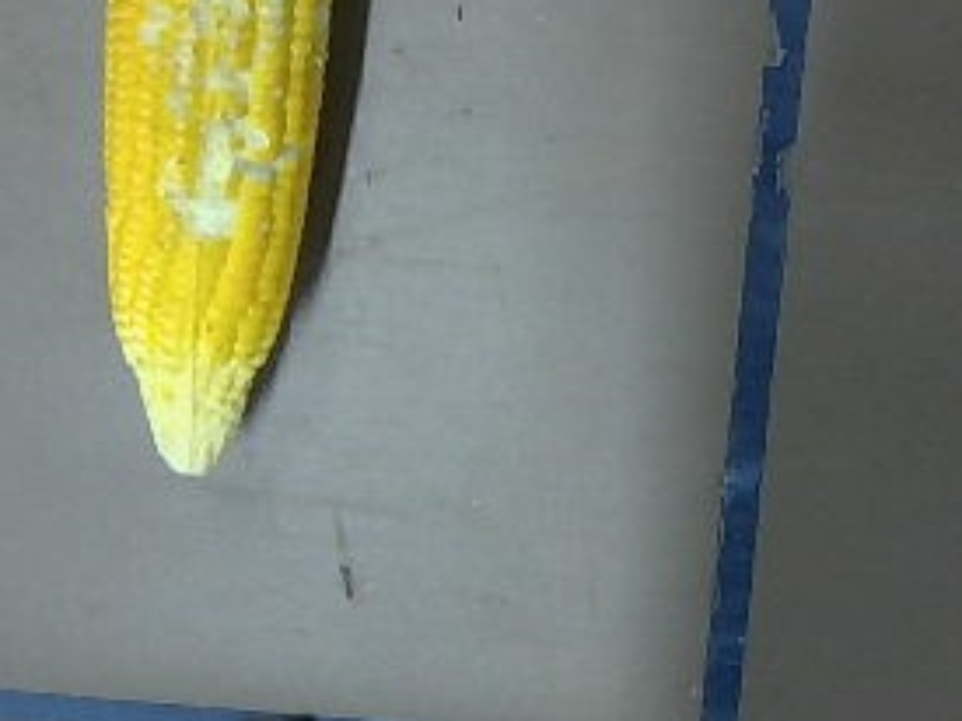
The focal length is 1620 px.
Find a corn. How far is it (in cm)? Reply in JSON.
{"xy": [236, 78], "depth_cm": 36.0}
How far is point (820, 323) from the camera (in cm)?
41.5
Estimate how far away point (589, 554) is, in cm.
42.8
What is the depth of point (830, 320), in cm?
41.5
